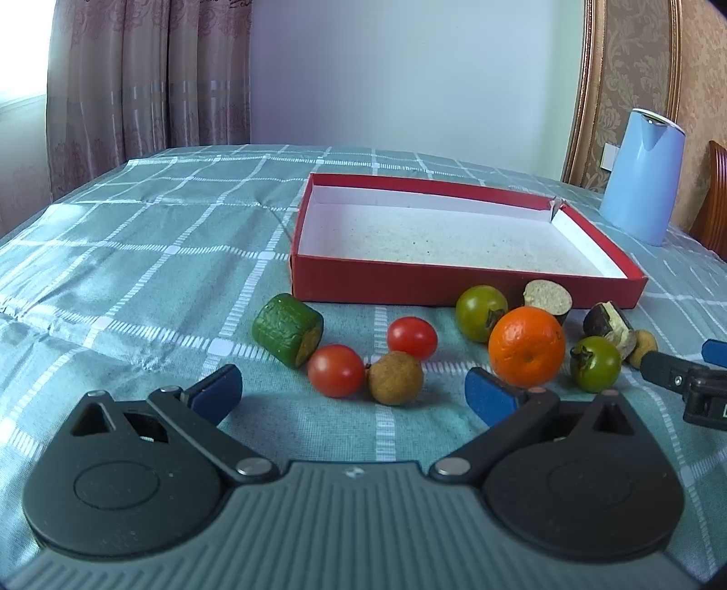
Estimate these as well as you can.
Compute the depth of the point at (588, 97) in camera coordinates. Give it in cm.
73.7

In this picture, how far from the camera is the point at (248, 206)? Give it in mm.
348

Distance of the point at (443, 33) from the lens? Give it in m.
0.884

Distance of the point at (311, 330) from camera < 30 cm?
yep

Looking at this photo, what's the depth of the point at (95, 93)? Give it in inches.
23.1

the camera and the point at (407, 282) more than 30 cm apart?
nope

